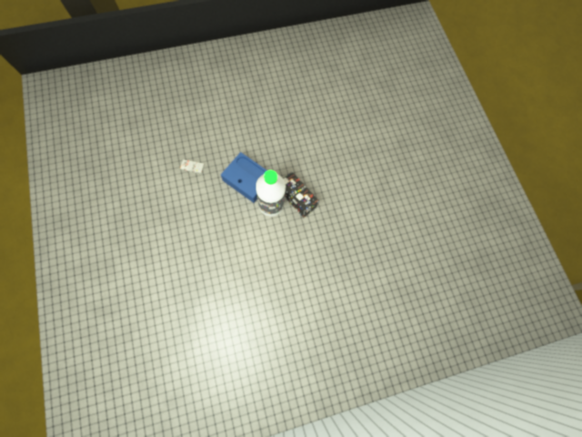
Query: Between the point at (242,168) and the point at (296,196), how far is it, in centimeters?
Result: 16.6 cm
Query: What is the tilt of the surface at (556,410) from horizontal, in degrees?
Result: 90 deg
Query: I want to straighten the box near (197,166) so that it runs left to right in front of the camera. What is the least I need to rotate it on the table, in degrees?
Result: 11 deg
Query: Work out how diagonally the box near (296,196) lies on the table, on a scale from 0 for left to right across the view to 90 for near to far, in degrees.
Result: 49 deg
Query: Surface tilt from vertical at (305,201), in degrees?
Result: 89 deg
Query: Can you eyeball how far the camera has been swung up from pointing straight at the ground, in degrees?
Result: 17 deg
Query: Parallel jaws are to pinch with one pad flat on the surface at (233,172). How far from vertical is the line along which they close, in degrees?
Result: 0 deg
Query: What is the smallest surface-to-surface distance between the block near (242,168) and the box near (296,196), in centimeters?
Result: 2.8 cm
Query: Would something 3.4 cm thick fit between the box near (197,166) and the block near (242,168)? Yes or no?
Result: Yes
